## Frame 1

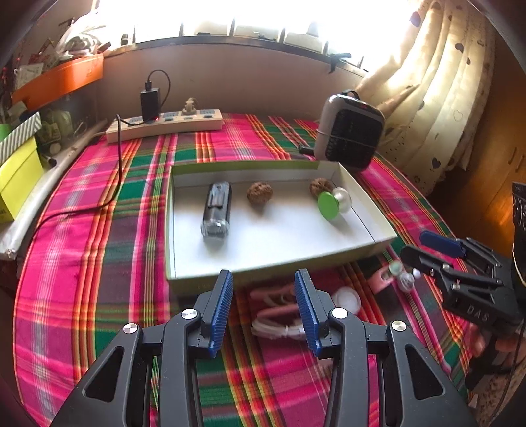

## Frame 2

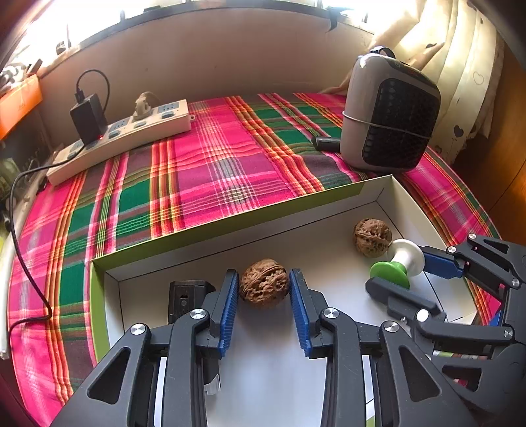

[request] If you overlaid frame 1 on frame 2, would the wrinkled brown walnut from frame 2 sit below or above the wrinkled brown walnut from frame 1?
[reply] Below
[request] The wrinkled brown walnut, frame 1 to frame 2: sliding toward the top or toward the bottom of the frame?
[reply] Toward the bottom
